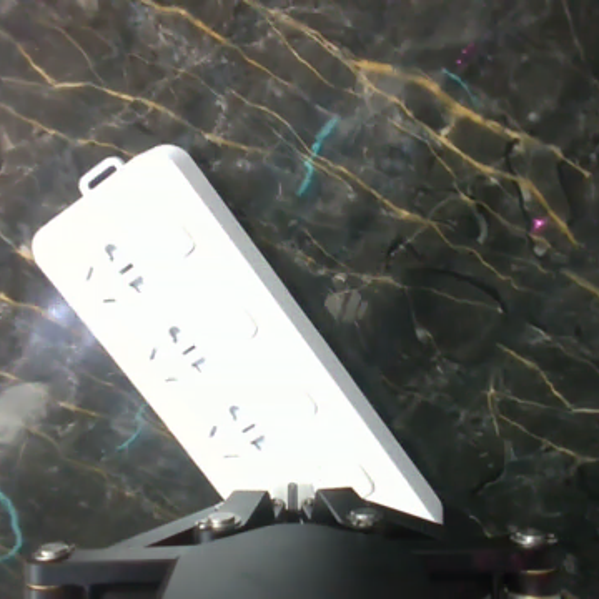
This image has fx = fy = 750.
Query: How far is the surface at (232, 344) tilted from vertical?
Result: approximately 87 degrees
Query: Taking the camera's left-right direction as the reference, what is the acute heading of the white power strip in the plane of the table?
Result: approximately 55 degrees
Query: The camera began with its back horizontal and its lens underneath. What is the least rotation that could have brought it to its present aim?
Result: approximately 19 degrees
